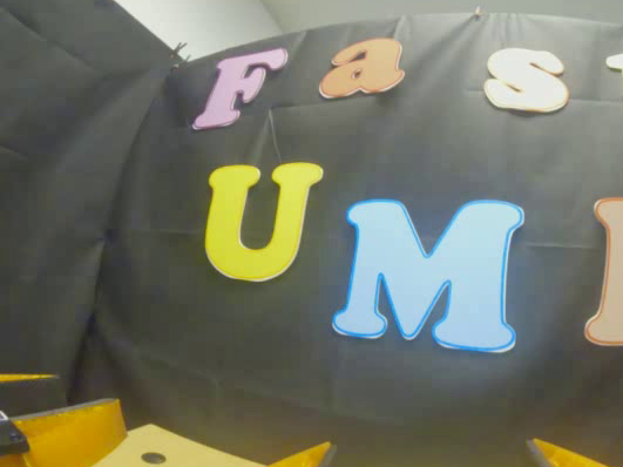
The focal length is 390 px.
From where the camera sits, does the spot at (288, 14) lie nearer than the spot at (238, 333)? Return a boolean. -> false
Tell me which of the spot at (579, 360) and the spot at (353, 363) sits nearer to the lens. -> the spot at (579, 360)
What's the length of the vector from the spot at (353, 363) to the spot at (507, 163) in centimetres? A rough figure will do. Spell it out. -> fifty-two centimetres
I'd like to know which is nearer the camera: the spot at (501, 466) or the spot at (379, 451). -> the spot at (501, 466)
Report the depth value at the spot at (507, 163). Measure in centimetres. A rough figure will do. Spell it out. -> sixty-three centimetres
Taking depth into account, what's the distance between the spot at (288, 14) and the spot at (579, 360) in centimetres? A rough figure will do. Spell it out. -> two hundred eleven centimetres
How far is the spot at (238, 333) located from the spot at (501, 466) in centimetres? A rough figure will do. Spell it out. -> sixty-two centimetres
